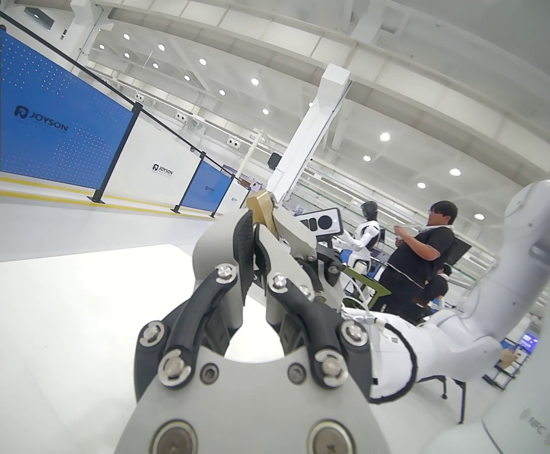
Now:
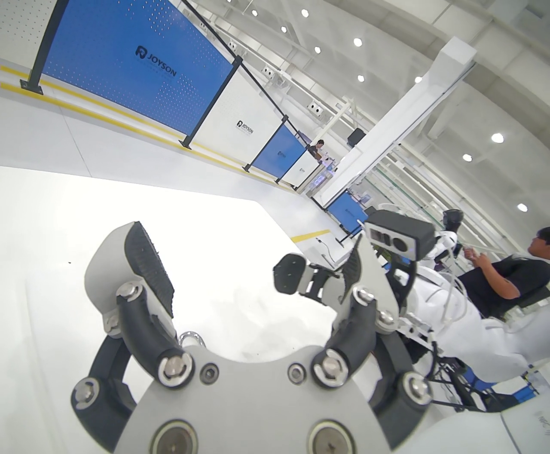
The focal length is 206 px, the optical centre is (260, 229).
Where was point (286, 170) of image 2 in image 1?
[218, 202]
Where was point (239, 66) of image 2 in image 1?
[140, 112]
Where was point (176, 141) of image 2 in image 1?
[84, 198]
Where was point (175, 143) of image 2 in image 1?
[84, 200]
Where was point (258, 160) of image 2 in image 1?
[186, 199]
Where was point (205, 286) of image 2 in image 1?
[60, 394]
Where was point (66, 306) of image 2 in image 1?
out of view
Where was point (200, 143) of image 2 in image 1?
[115, 195]
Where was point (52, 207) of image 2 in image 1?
out of view
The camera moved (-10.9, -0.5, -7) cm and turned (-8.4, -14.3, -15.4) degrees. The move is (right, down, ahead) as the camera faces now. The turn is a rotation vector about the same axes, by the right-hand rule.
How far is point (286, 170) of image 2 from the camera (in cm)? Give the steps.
Same point in image 1: (218, 202)
Lens distortion: small
Corrected for the turn = (218, 202) rotated by (8.4, 14.3, 15.4) degrees = (282, 168)
Disparity in x = 282 - 286 = -4 px, too small to triangulate
Estimated depth ≈ 469.2 cm
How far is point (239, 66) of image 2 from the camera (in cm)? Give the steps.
Same point in image 1: (140, 112)
Lens distortion: too large to triangulate
Estimated depth ≈ 216.8 cm
